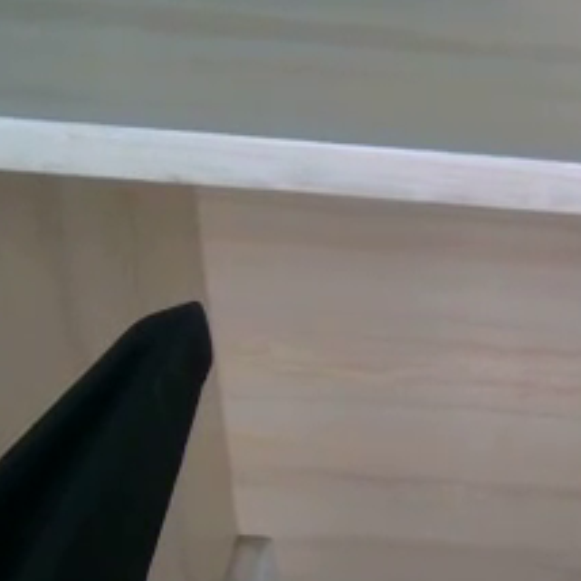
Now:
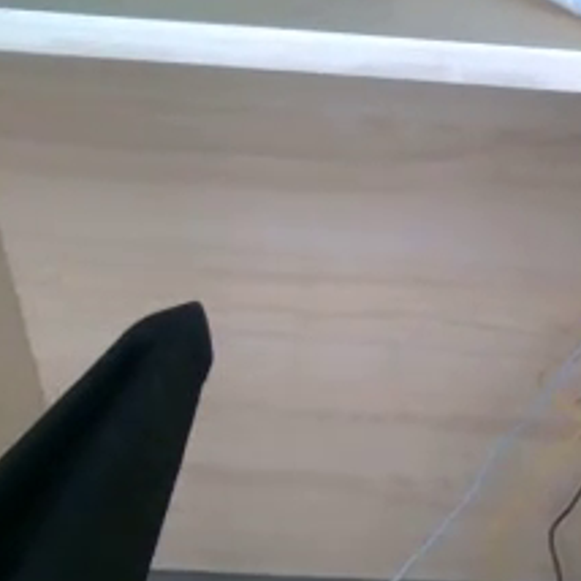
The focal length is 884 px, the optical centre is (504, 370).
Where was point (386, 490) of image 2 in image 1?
out of view
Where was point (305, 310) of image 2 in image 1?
[532, 386]
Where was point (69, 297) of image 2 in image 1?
[274, 373]
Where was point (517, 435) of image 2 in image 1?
out of view
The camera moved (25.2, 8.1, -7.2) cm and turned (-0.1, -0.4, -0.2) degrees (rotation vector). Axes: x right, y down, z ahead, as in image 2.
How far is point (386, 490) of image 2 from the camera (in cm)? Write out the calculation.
In image 1: out of view, so can't triangulate
Estimated depth ≈ 112.9 cm
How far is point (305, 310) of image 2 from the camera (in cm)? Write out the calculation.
In image 1: (532, 386)
Lens distortion: small
With the camera's turn undone = (532, 386) rotated by (0.1, 0.4, 0.2) degrees = (538, 385)
Disparity in x = 538 - 305 = 233 px
Pixels from centre = 538 - 504 = 34 px
Depth = (focal length * move right - pixels from centre * move ahead) / disparity = (884 * 25.2 - 34 * (-7.2)) / 233 = (22276.8 - (-244.8)) / 233 = 22521.6 / 233 = 96.7 cm
